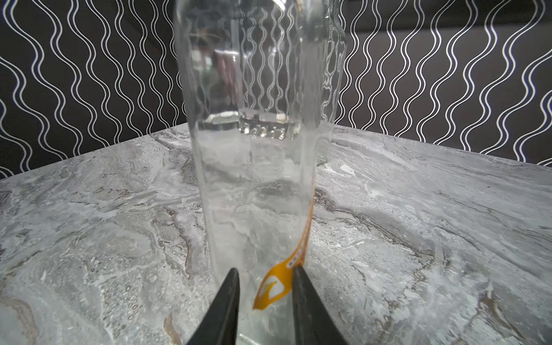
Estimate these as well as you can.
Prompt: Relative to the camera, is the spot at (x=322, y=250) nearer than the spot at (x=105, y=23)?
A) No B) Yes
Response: B

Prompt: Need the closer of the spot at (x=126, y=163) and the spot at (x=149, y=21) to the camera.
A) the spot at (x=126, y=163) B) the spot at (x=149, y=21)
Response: A

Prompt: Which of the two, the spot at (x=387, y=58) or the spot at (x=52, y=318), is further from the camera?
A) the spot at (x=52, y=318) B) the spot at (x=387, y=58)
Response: B

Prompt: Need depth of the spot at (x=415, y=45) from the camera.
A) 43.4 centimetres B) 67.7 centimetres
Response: A

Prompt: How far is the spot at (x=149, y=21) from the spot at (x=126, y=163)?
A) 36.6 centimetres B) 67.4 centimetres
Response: A

